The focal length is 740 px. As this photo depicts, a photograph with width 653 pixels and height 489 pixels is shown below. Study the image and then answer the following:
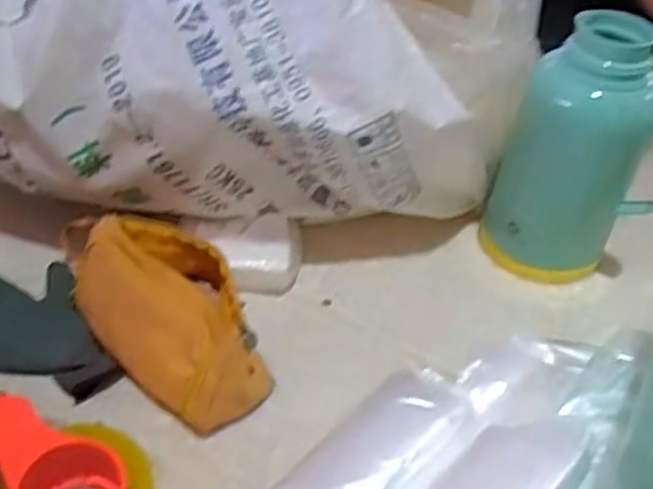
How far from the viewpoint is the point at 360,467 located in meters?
0.56

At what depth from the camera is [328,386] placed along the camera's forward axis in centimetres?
67.8

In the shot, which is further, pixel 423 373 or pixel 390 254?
pixel 390 254

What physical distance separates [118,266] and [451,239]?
373 mm

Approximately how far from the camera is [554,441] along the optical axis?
22.36 inches

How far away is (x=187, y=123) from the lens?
64.6cm

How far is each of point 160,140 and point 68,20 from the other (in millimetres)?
126

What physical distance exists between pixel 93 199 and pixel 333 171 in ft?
0.77

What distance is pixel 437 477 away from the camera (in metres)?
0.55

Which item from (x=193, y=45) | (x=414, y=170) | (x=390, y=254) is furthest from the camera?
(x=390, y=254)

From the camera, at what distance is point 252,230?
76.0 centimetres

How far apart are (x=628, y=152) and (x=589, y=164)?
3.7 cm

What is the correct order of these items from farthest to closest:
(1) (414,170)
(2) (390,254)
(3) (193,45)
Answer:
(2) (390,254)
(1) (414,170)
(3) (193,45)

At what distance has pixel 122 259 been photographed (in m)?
0.64

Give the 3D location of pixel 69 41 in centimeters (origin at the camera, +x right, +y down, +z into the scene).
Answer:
(-22.1, -17.5, 61.9)

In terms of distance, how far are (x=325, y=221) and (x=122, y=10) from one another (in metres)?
0.30

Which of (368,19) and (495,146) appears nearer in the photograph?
(368,19)

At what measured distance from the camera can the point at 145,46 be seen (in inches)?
24.56

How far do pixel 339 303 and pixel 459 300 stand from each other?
0.12 m

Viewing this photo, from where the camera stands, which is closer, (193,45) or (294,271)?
(193,45)

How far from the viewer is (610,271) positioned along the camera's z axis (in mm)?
809

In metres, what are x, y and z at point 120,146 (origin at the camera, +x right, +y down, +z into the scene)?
(-0.186, -0.088, 0.655)

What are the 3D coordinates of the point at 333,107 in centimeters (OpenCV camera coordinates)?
(0.5, -11.8, 63.2)
